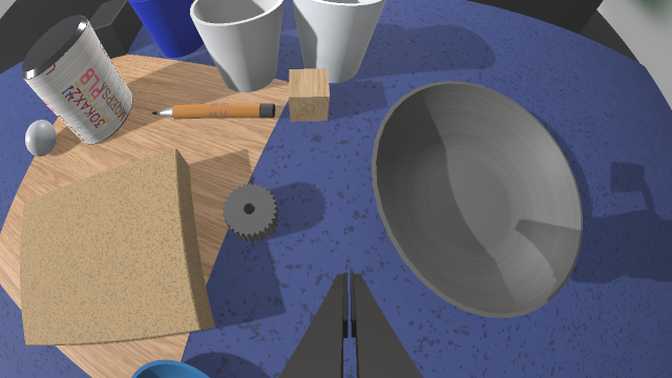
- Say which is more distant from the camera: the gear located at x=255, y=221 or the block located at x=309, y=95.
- the block
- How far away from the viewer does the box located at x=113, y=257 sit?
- approximately 6.1 inches
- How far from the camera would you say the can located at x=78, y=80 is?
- approximately 6.1 inches
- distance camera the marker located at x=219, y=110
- approximately 9.0 inches
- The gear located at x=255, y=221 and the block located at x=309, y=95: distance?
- approximately 4.1 inches
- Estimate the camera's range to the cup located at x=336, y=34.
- approximately 8.0 inches
